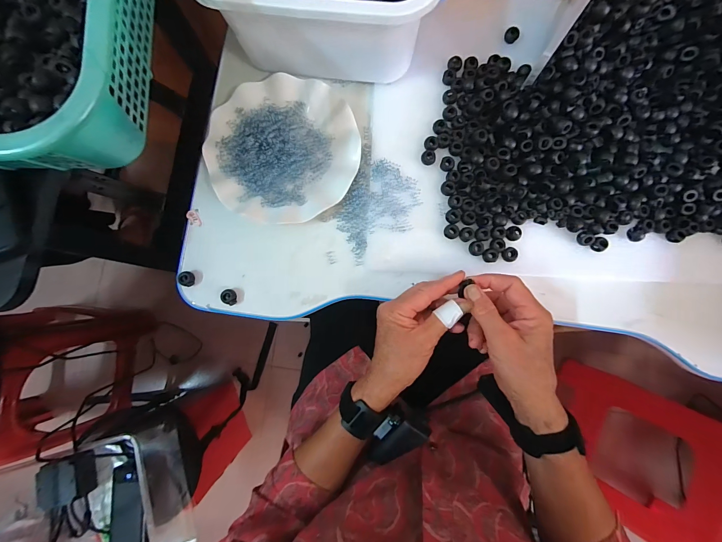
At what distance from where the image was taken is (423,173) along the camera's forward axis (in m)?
0.385

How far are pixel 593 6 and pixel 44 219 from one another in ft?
1.956

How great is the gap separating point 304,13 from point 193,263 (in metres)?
0.294

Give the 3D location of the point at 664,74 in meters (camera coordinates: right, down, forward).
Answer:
(0.353, -0.229, 0.364)

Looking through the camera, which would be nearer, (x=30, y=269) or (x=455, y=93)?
(x=30, y=269)

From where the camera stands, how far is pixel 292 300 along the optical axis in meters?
0.384

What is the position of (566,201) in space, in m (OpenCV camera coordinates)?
(0.246, -0.083, 0.375)

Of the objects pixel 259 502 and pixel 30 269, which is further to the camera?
pixel 259 502

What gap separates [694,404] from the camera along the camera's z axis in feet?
2.961

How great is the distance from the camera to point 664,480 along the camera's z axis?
36.33 inches

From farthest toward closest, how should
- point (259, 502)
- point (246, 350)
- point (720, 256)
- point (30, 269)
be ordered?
point (246, 350), point (720, 256), point (259, 502), point (30, 269)

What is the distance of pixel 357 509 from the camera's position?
1.028 feet

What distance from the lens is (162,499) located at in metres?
0.636

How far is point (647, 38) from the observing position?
357mm

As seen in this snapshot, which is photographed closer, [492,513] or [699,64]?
[492,513]

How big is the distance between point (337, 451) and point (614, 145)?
46.5cm

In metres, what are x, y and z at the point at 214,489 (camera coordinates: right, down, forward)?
(-0.339, 0.504, 0.722)

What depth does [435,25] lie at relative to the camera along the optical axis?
40.7 centimetres

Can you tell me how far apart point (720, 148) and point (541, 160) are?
0.208 metres

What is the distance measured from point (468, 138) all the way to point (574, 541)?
435 mm

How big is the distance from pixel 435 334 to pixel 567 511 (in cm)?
20.9

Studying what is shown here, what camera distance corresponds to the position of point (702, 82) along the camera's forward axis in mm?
363

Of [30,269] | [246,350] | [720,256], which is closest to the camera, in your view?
[30,269]
